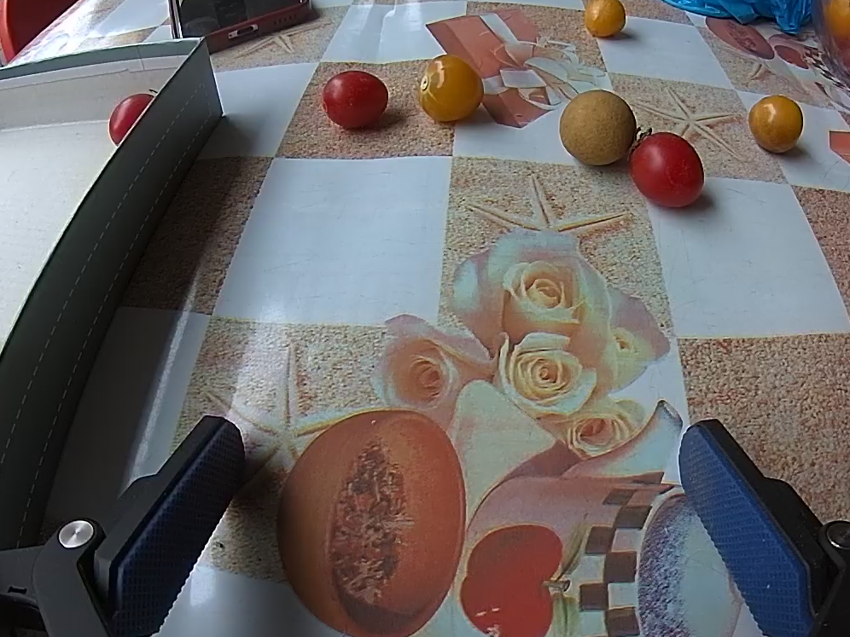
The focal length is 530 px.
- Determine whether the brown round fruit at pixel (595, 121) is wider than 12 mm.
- yes
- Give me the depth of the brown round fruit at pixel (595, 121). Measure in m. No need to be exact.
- 0.15 m
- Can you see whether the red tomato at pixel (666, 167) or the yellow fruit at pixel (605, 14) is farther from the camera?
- the yellow fruit
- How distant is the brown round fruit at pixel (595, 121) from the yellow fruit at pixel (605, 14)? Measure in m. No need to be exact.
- 0.10 m
